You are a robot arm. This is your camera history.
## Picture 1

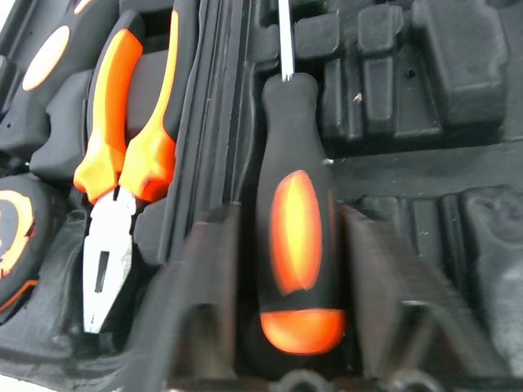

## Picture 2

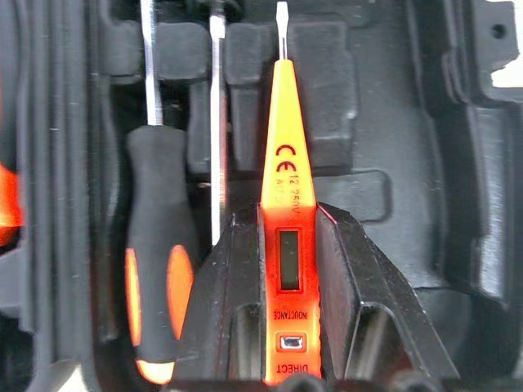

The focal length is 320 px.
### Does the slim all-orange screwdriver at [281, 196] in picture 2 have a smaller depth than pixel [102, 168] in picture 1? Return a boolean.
True

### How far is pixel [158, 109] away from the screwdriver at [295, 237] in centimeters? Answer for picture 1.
8.2cm

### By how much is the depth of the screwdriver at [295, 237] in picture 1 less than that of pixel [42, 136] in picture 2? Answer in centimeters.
2.2cm

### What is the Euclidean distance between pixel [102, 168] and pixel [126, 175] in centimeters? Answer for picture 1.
1.3cm

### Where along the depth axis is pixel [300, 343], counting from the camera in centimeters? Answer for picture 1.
7.2cm

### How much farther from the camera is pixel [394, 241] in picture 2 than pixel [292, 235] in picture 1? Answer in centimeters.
4.3cm

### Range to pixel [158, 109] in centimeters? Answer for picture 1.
12.7cm

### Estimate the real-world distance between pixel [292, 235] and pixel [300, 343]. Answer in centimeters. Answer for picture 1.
2.4cm

